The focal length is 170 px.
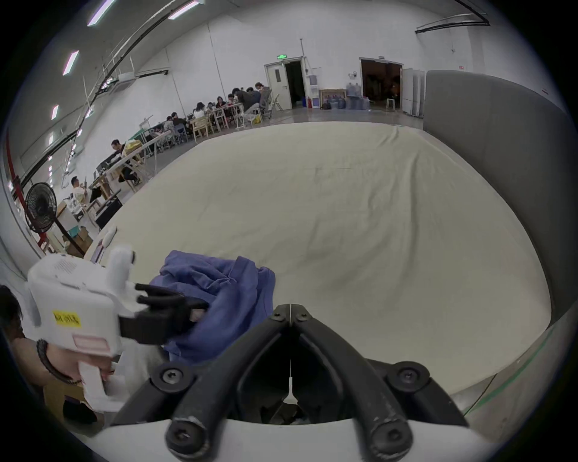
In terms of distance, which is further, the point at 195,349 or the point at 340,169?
the point at 340,169

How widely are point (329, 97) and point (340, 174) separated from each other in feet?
20.925

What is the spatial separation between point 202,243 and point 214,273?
5.88 inches

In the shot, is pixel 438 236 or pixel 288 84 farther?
pixel 288 84

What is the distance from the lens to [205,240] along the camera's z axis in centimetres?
38.4

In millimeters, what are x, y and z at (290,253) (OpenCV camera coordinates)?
(3, 41, 321)

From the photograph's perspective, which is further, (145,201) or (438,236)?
(145,201)

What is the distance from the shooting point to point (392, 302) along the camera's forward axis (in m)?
0.220

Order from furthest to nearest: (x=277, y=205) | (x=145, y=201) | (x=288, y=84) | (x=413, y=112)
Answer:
(x=288, y=84) → (x=413, y=112) → (x=145, y=201) → (x=277, y=205)

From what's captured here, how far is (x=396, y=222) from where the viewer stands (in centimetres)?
32.9

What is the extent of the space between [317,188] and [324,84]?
683.3 centimetres

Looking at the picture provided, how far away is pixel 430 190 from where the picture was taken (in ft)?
1.275

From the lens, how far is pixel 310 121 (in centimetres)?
367.8

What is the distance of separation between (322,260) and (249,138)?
1052 millimetres

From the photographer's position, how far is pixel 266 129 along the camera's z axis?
45.34 inches

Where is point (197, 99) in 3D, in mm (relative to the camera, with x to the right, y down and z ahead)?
(-4130, -5983, 5484)

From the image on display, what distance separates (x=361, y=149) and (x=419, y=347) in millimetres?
716

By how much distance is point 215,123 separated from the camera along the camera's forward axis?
464.7 centimetres

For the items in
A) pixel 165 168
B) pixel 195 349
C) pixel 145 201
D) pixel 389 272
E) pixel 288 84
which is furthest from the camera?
pixel 288 84

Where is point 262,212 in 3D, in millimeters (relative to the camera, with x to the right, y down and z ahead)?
(-67, -46, 422)

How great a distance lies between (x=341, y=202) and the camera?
40.2cm

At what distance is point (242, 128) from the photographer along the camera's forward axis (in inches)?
164.06

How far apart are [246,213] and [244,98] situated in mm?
4887
